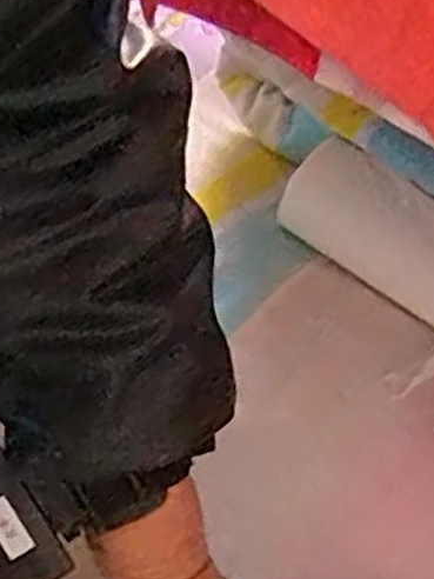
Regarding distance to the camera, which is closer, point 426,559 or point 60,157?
point 60,157

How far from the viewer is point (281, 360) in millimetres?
626

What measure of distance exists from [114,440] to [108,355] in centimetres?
3.4

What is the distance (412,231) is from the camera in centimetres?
62.9

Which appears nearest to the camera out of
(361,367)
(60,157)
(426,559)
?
(60,157)

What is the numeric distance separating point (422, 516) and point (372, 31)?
30.1 cm

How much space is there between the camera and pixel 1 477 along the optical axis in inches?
14.89

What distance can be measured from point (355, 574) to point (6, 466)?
10.72 inches

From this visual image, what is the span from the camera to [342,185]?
25.87 inches

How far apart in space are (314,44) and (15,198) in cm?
18.4

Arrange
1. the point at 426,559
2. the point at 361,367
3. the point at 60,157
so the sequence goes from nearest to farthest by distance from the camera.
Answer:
the point at 60,157, the point at 426,559, the point at 361,367

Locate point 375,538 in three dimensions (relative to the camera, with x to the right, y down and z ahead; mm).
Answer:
(98, 153, 569)

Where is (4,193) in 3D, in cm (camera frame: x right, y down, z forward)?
(-7.1, -3.2, 31.2)

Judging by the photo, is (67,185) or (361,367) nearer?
(67,185)

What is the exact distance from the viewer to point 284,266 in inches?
26.27

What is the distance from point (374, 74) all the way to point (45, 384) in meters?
0.204

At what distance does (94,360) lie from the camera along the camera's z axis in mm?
330

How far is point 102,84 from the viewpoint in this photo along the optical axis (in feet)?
1.036

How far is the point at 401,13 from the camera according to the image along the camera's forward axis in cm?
41.7

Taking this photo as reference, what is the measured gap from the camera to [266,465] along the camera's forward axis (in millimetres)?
596

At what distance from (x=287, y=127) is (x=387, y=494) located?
28.2 cm

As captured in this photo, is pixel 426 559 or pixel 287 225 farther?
pixel 287 225

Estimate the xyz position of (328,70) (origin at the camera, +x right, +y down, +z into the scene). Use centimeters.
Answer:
(5.2, -10.2, 43.4)
